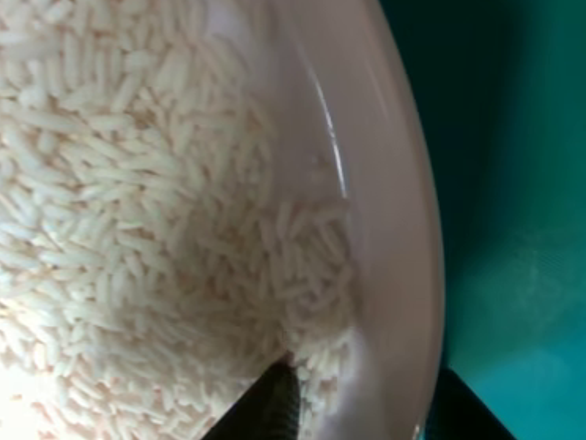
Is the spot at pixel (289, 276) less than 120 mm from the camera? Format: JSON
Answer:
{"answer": true}
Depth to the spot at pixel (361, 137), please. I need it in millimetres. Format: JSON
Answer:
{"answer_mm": 77}
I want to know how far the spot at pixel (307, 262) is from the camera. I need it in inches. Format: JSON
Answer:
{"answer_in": 3.6}
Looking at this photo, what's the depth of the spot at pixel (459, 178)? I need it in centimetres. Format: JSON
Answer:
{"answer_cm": 8.1}
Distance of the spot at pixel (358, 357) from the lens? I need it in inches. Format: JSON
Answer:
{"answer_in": 3.7}
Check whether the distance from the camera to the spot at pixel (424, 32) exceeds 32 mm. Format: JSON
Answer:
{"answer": true}
